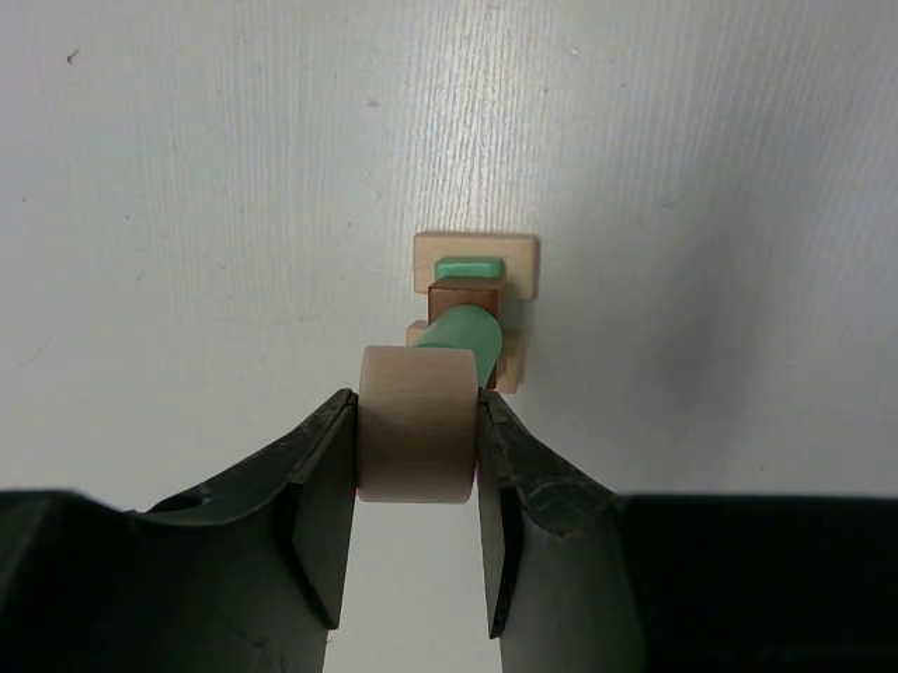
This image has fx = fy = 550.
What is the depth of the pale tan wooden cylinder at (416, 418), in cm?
14.2
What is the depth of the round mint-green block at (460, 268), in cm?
25.9
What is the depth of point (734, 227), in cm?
25.3
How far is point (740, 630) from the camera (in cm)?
2.9
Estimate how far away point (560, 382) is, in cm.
29.2
